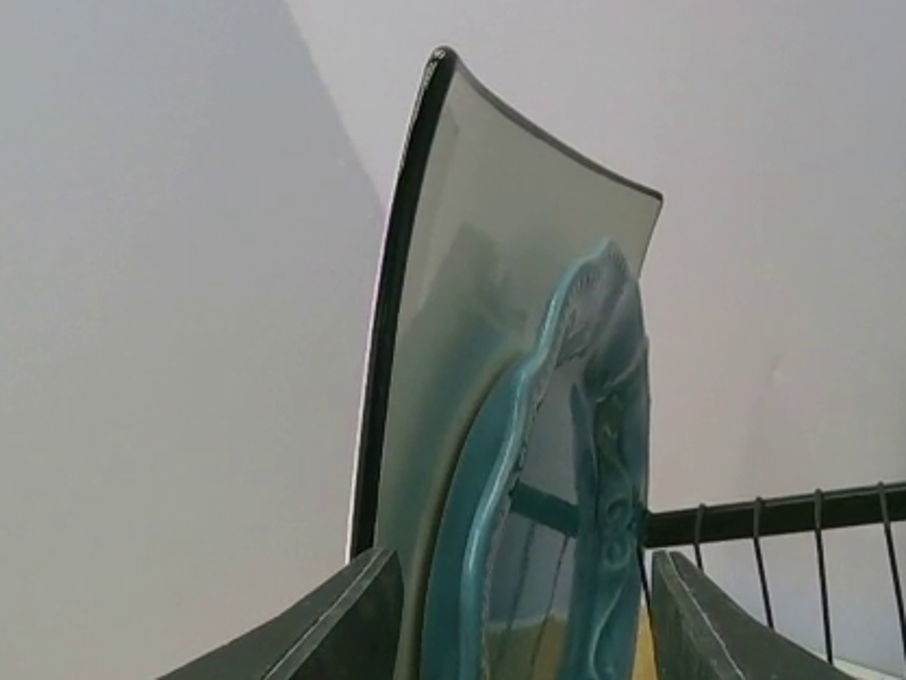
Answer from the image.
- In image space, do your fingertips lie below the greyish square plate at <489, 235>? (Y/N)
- Y
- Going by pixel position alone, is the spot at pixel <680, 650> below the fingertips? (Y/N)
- Y
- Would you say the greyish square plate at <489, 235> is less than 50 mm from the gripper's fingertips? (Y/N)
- N
